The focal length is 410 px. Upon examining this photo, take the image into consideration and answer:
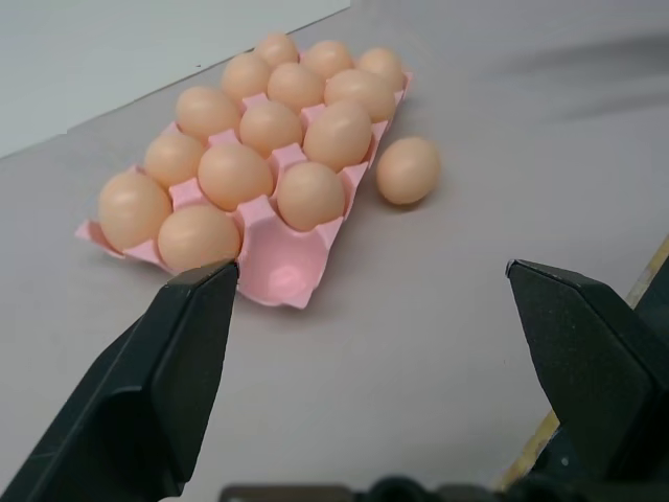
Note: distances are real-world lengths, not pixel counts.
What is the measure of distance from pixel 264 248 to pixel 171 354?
0.16 metres

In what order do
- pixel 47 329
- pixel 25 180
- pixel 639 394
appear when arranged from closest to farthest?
pixel 639 394 < pixel 47 329 < pixel 25 180

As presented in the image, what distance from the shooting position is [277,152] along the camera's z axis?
0.25 metres

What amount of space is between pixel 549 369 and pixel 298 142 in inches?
8.21

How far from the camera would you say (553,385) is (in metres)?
0.08

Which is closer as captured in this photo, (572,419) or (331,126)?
(572,419)

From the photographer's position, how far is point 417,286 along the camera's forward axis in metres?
0.23

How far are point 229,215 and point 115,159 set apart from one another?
13.6 centimetres

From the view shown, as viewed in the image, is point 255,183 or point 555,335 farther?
point 255,183

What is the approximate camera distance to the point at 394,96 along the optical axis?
27.9 cm

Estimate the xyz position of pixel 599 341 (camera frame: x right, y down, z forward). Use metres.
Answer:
(0.045, 0.015, 0.070)

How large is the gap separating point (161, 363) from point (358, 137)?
205 mm

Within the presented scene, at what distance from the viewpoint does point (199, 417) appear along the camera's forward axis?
0.245 ft

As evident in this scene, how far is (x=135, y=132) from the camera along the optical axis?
31.9cm

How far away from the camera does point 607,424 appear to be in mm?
67

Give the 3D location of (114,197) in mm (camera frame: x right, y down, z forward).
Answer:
(-115, -30, 216)

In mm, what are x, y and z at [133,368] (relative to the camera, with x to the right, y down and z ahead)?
(-30, 17, 61)

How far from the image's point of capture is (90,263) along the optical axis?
241 mm

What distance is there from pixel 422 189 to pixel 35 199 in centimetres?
25.6

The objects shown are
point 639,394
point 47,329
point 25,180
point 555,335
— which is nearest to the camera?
point 639,394

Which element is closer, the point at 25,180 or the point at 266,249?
the point at 266,249

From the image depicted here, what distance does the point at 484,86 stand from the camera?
1.147 feet
